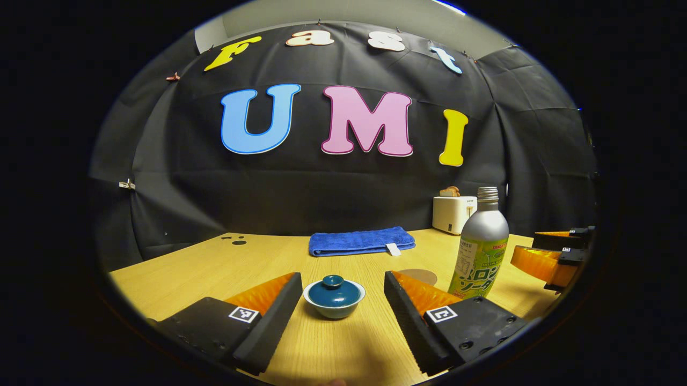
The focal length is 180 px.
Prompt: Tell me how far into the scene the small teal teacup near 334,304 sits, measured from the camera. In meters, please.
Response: approximately 0.16 m

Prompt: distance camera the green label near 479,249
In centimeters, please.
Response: approximately 12 cm

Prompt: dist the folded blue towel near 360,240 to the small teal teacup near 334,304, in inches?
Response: approximately 15 in

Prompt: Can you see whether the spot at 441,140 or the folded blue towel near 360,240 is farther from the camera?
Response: the spot at 441,140

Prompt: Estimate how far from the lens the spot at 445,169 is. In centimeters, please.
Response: approximately 68 cm

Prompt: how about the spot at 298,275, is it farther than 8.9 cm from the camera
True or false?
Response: true

